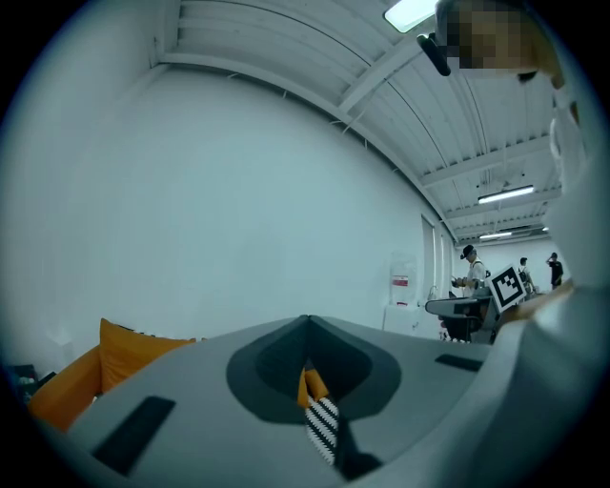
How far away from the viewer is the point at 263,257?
80.8cm

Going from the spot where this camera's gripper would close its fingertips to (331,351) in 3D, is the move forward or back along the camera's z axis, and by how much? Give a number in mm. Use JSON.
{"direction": "back", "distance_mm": 32}

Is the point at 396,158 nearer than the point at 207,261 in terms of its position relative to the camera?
No

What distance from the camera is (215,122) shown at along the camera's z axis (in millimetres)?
719

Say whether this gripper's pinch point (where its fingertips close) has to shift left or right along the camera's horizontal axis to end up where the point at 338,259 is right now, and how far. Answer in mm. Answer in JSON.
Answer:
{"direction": "right", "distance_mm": 243}

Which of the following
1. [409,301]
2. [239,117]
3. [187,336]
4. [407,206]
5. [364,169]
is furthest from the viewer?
[407,206]

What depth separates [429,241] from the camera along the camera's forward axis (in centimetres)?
218.6

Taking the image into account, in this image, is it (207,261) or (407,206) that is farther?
(407,206)

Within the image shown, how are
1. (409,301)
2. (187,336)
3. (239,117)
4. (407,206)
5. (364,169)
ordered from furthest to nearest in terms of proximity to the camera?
1. (407,206)
2. (364,169)
3. (409,301)
4. (239,117)
5. (187,336)

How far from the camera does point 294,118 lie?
1.028 metres

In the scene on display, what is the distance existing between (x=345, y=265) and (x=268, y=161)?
0.945 m

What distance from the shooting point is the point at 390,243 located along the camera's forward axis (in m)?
1.433

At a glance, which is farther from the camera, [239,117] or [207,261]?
[239,117]

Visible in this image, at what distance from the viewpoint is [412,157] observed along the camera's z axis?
1.557m

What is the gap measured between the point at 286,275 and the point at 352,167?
119.4 centimetres

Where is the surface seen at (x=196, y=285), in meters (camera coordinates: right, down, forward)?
(-0.561, 0.210, 0.623)

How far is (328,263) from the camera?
1015 millimetres

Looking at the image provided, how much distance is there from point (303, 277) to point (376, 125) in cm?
178.6

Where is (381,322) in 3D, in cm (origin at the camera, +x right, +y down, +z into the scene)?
(77.0, 79.0, 125.2)

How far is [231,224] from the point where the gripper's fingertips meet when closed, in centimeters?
77.5

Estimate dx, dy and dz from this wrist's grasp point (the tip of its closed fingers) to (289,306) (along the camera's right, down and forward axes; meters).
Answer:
(-0.110, 0.330, 0.737)

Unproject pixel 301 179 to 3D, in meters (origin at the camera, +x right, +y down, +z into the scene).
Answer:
(-0.029, -0.474, 0.988)

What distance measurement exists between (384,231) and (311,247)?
0.922 m

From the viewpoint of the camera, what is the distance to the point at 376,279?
125.6 centimetres

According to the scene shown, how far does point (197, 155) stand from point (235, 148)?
246 mm

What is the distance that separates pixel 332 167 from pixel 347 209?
0.395 m

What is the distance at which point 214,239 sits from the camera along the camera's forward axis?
2.269 ft
